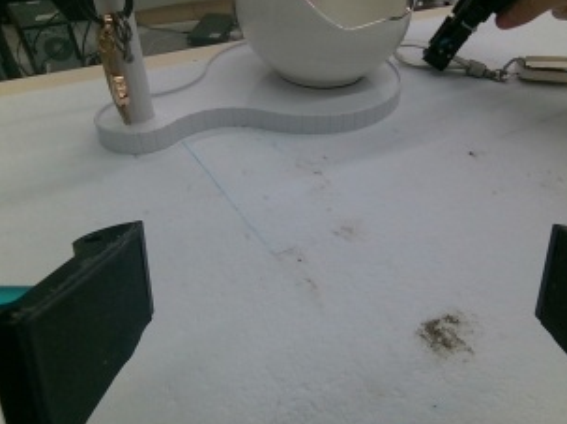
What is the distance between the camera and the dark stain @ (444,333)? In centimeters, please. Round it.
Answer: 18cm.
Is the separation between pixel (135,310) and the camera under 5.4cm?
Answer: No.
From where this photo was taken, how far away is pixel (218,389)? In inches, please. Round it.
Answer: 6in.
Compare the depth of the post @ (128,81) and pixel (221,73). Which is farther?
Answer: Pixel (221,73).
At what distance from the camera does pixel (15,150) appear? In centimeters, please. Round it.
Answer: 28cm.
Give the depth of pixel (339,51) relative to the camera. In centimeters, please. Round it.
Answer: 28cm.
